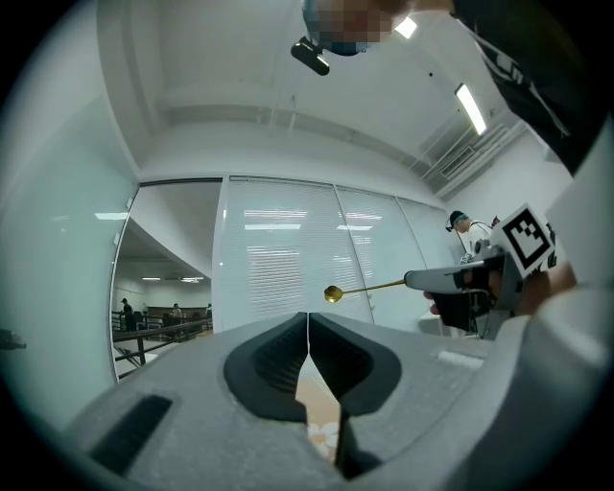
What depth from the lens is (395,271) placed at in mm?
1308

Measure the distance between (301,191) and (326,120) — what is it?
4.301 feet

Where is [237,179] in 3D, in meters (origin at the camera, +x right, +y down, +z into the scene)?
(-0.638, -0.585, 1.178)

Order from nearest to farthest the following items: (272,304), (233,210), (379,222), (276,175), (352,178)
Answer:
(272,304) → (233,210) → (276,175) → (379,222) → (352,178)

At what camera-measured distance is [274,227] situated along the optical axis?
43.42 inches

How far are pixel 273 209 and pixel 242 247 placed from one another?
41.7 cm

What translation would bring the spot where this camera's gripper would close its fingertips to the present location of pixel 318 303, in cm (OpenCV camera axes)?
(6.3, 36.1, 85.2)

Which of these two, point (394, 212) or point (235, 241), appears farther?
point (394, 212)

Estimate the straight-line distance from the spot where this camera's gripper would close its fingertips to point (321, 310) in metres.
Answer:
0.937

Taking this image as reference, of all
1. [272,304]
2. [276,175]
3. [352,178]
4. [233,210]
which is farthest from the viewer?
[352,178]

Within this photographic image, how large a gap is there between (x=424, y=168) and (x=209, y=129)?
426.3 centimetres

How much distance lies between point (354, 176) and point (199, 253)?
10.774 ft

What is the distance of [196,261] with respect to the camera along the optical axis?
2611 mm

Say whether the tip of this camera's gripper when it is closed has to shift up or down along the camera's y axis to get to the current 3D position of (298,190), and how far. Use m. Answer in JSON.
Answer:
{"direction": "up", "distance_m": 0.573}

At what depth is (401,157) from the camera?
2565mm

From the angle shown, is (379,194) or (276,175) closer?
(276,175)

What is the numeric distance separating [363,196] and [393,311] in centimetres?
129.5

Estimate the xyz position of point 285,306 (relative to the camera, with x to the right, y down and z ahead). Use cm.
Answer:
(-14.5, 40.6, 89.2)

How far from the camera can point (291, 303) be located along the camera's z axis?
0.911 m

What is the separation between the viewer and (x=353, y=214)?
4.724 ft

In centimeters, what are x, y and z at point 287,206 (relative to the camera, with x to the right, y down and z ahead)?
(-17.7, -32.5, 122.5)

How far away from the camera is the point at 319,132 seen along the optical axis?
6.544 ft

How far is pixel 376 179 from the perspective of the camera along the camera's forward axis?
190.8 centimetres

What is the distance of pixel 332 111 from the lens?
1.555 meters

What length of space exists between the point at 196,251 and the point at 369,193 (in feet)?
10.957

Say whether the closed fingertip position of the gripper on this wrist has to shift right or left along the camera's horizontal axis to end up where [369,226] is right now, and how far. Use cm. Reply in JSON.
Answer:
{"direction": "right", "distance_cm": 64.1}

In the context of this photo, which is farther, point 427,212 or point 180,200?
point 427,212
